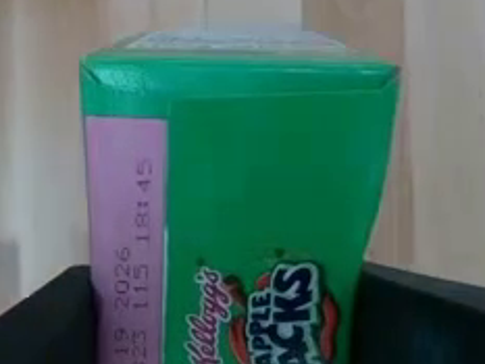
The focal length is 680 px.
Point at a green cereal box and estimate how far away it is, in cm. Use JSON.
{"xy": [240, 121], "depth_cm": 9.0}
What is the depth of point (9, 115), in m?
0.31
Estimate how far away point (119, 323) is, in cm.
9.8
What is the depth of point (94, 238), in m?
0.10
